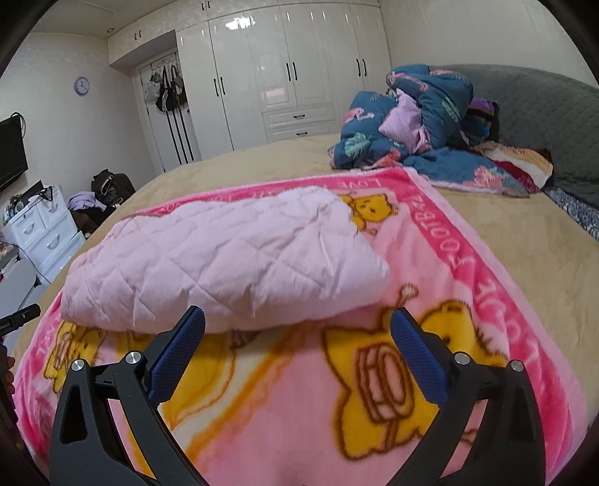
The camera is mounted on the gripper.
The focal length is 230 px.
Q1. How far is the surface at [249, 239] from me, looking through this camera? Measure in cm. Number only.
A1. 28.0

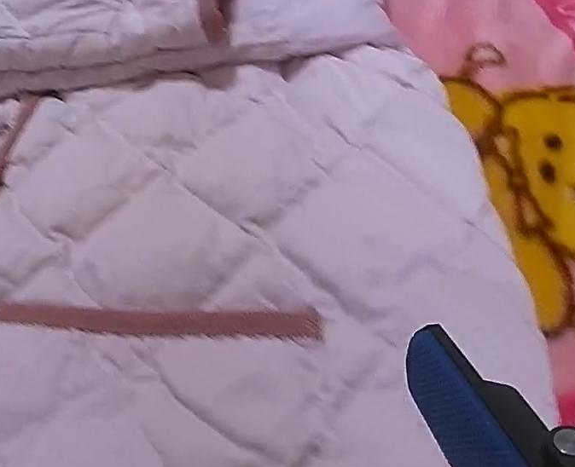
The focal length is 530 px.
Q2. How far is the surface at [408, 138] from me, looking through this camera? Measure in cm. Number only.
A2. 26.2

